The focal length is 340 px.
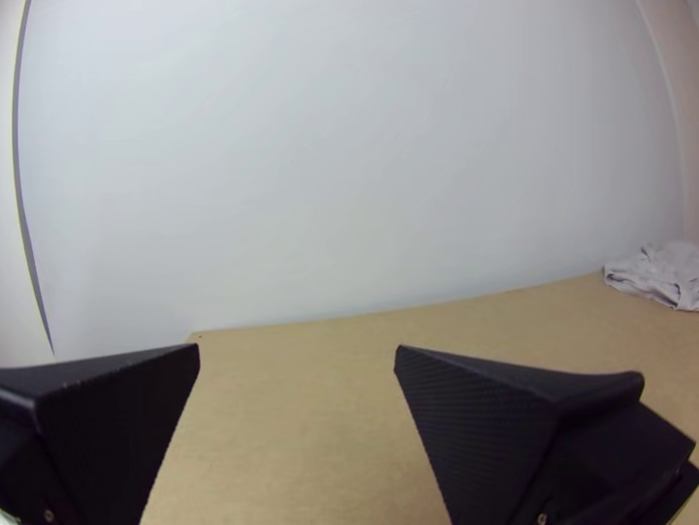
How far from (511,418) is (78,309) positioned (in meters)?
0.753

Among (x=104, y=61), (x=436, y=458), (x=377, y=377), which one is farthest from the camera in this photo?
(x=104, y=61)

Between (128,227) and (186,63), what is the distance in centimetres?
31.9

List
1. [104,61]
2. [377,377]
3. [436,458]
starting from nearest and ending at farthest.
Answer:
[436,458] → [377,377] → [104,61]

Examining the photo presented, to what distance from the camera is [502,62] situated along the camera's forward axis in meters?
0.536

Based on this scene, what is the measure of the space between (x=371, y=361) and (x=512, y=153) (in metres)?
0.464

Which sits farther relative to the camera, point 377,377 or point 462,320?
point 462,320

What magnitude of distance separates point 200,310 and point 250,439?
0.338 meters

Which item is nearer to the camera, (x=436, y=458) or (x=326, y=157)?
(x=436, y=458)

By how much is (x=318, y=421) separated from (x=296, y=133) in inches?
16.99

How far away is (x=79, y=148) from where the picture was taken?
46.2 centimetres

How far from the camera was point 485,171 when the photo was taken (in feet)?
1.860

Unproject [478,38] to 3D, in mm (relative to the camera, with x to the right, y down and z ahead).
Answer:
(276, -439, 523)

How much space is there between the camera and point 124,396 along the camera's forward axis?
0.055 metres

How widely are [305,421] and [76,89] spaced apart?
718 mm

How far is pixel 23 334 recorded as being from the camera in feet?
1.678

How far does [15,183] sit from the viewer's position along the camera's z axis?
1.447 feet

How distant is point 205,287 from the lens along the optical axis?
0.545m

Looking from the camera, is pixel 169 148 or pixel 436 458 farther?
pixel 169 148

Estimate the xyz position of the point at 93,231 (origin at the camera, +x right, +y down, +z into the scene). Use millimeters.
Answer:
(-480, -61, 500)

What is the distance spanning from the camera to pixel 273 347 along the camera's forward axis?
479 millimetres

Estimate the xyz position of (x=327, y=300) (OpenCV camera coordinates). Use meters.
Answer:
(-0.037, 0.066, 0.574)

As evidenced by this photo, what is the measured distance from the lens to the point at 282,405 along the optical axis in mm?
330
